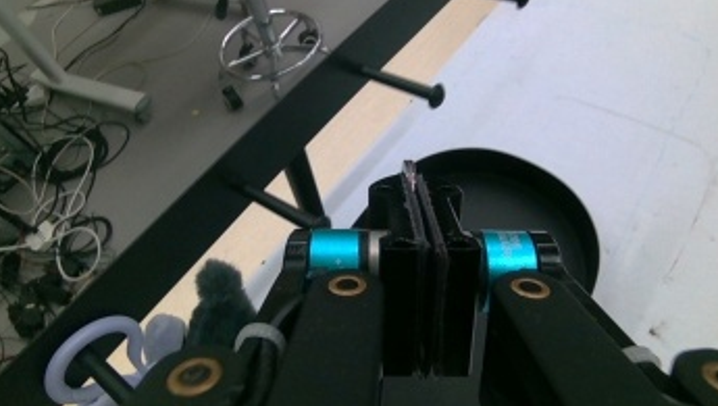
How far from the camera would you say the black rack at pixel (267, 146) is?
Answer: Roughly 160 mm
How far away does the point at (173, 284) sit from the point where this was shot?
Answer: Roughly 149 mm
distance camera the point at (625, 57)
Answer: Roughly 411 mm
